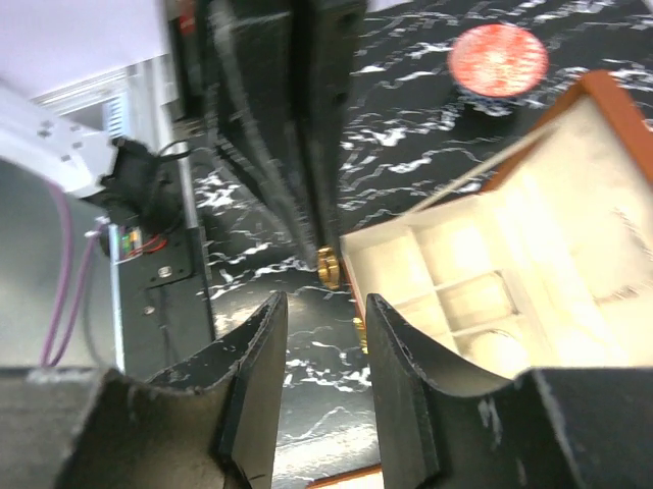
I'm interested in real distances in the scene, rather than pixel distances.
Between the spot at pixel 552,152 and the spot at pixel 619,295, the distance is 13.8 centimetres.
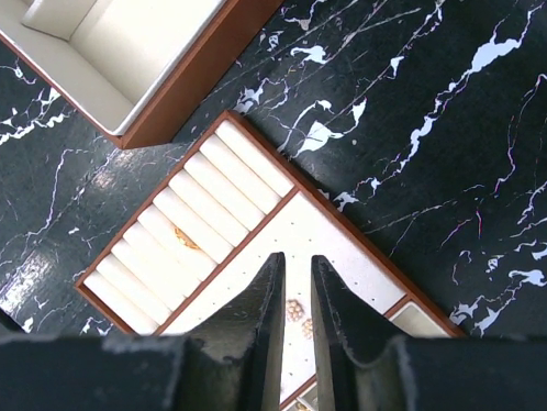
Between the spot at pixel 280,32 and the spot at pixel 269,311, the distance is 20.4 centimetres.
